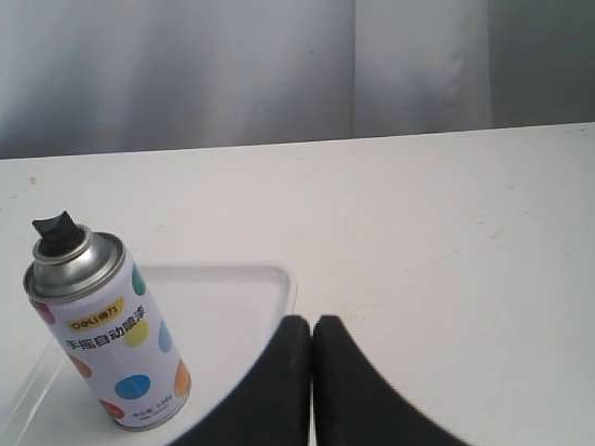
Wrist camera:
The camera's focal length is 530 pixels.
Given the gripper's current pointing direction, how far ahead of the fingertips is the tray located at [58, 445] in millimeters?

199 mm

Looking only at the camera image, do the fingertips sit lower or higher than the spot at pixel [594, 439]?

higher

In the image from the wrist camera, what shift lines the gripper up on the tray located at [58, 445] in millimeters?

169 mm left; 192 mm down

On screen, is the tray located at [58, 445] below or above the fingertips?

below

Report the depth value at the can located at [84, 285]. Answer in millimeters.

296 mm

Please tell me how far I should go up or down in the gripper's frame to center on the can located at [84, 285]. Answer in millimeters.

55 mm down

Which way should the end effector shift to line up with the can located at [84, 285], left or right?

left

